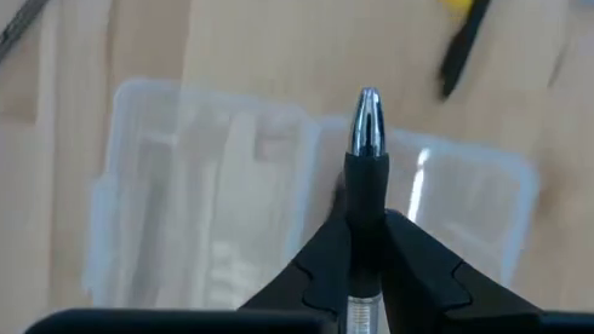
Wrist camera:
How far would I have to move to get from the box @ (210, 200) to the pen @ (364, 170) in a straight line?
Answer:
18.8 centimeters
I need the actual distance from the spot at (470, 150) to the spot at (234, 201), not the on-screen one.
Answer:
16.1 centimeters
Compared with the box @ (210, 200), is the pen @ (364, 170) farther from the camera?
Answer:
No
